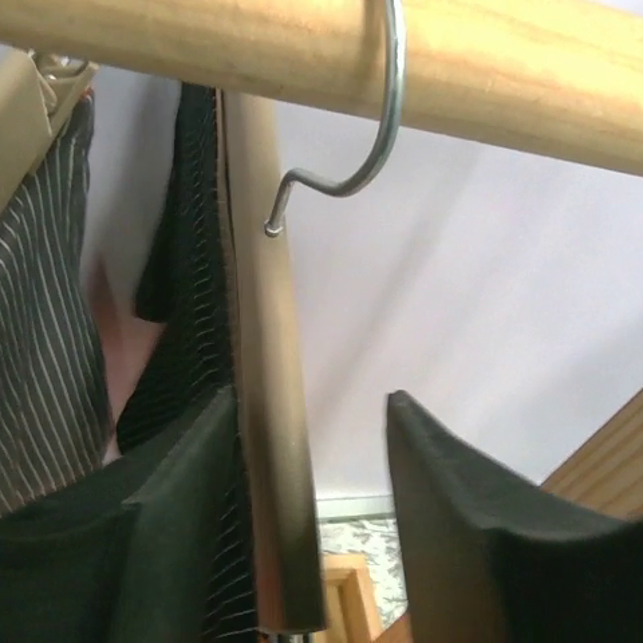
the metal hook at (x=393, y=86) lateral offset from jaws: Right: 0.015 m.
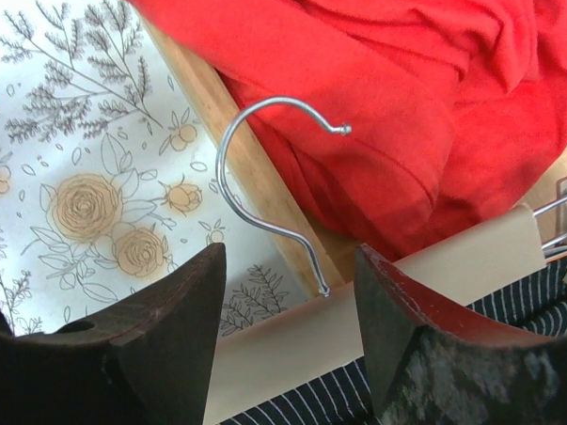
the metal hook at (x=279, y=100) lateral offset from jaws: Left: 0.005 m.
